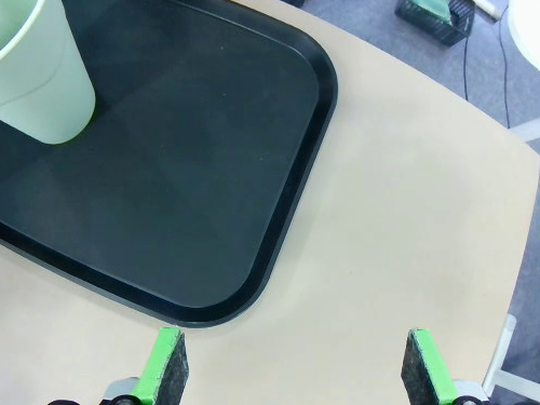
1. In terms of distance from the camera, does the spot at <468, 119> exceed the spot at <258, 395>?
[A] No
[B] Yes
B
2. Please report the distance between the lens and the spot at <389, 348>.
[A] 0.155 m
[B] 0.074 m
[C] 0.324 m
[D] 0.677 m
C
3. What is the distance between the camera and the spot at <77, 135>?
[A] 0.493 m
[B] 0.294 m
B
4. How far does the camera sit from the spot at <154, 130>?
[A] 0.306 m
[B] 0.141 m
A
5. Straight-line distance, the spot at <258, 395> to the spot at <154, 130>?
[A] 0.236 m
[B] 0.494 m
A
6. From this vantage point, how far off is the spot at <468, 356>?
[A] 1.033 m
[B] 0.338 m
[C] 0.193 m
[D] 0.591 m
B
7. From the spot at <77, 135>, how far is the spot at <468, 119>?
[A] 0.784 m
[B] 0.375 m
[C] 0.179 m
B
